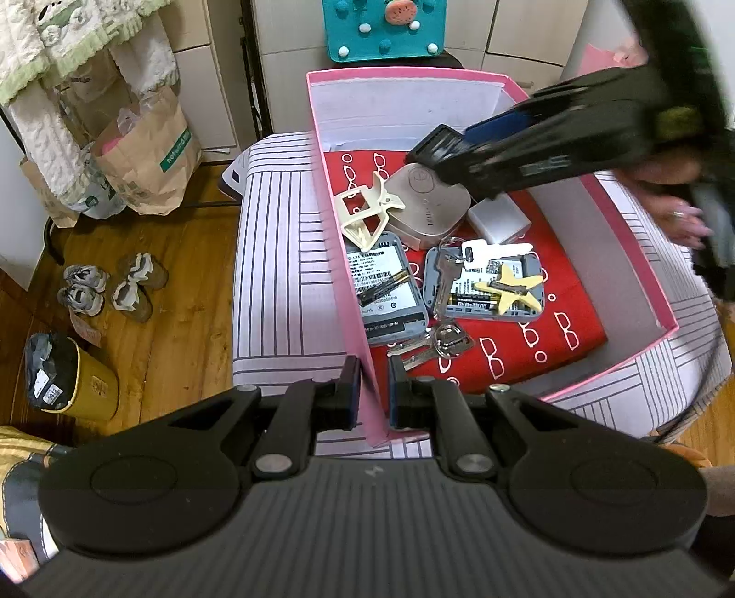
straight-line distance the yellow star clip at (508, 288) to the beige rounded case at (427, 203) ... 4.0 inches
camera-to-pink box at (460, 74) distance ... 11.3 inches
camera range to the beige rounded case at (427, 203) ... 11.4 inches
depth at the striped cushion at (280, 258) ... 11.5 inches
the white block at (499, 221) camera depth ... 10.8 inches
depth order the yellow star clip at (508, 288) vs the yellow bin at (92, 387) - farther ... the yellow bin
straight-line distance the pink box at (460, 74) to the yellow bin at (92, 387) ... 40.8 inches
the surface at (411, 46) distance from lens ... 28.5 inches
